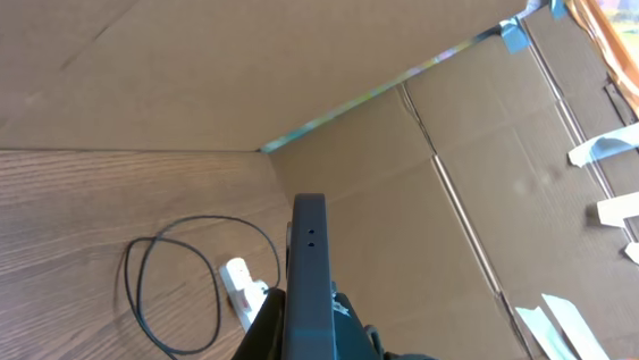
From the camera, how far is the point at 300,281 (cm)? 8.0 cm
Measure the straight-line distance from the point at 31,300 to the point at 488,258. Use cm. 91.5 cm
Depth to the point at 31,300, please. Use cm. 43.2 cm
The point at 488,258 vs the point at 19,78: is the first one nearer the camera? No
I want to know how far the point at 440,77 is from the camera. Use cm. 95.5 cm
nearer the camera? the point at 191,310 or the point at 347,250 The point at 191,310
